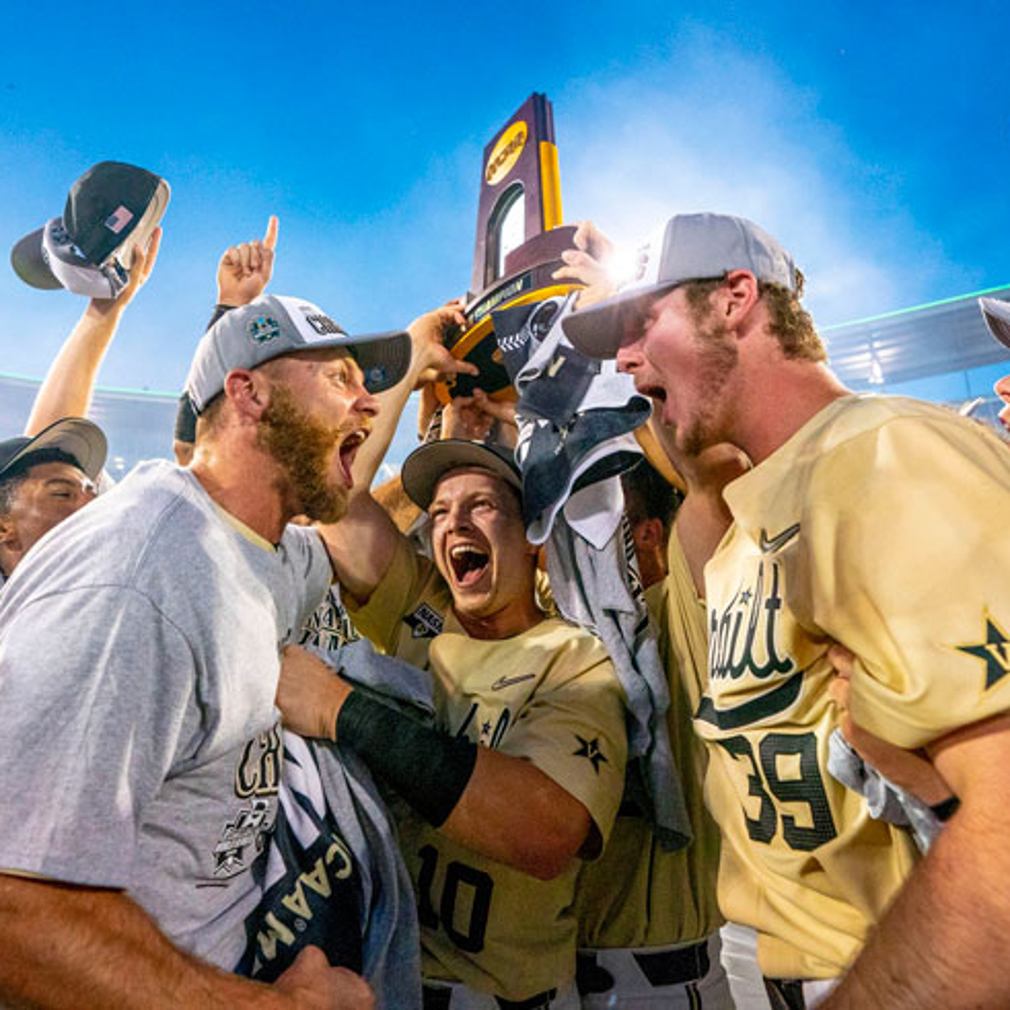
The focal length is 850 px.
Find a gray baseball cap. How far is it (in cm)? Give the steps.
Location: (679, 266)
Endpoints: (564, 330), (764, 231)
Size in the image = sqrt((764 - 564)^2 + (330 - 231)^2) = 223 px
Actual size: about 25.2 cm
Distance = focal length * actual size / size in the image = 850 * 25.2 / 223 = 96.1 cm
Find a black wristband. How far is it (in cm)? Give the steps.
Location: (408, 755)
Endpoints: (342, 706), (461, 795)
Size in the image = sqrt((461 - 342)^2 + (795 - 706)^2) = 149 px
Actual size: about 15.5 cm
Distance = focal length * actual size / size in the image = 850 * 15.5 / 149 = 88.4 cm
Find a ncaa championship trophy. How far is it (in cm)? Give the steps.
Location: (513, 243)
Endpoints: (467, 395), (542, 95)
Size in the image = sqrt((542 - 467)^2 + (395 - 95)^2) = 309 px
Actual size: about 62.0 cm
Distance = focal length * actual size / size in the image = 850 * 62.0 / 309 = 170.6 cm
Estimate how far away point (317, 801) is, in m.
0.878
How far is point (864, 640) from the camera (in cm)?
58.8
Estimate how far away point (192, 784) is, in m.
0.733
